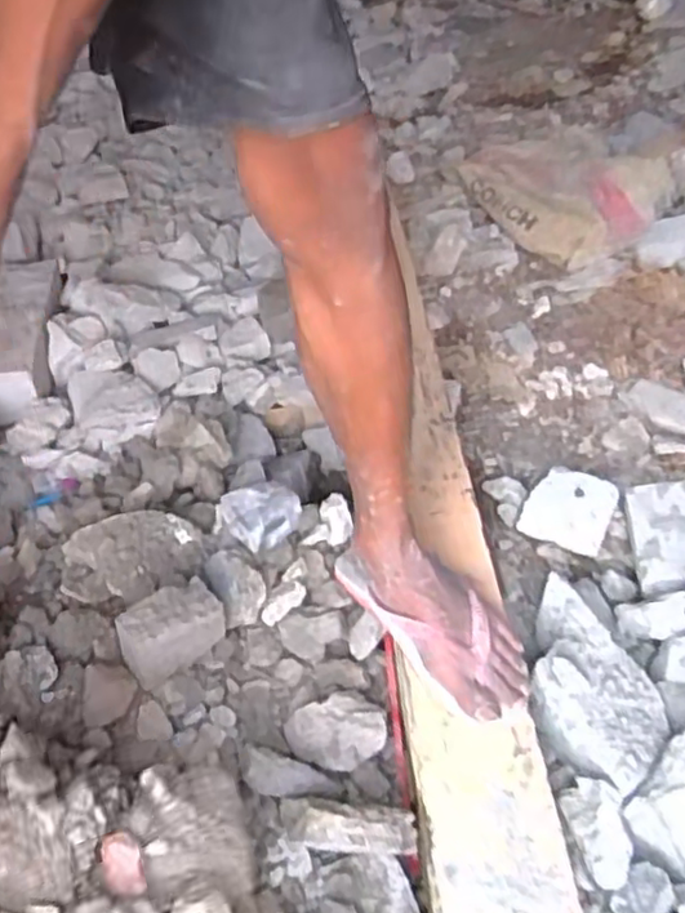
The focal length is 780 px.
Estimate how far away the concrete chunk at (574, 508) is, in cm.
100.8
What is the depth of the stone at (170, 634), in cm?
78.7
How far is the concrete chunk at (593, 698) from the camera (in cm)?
81.0
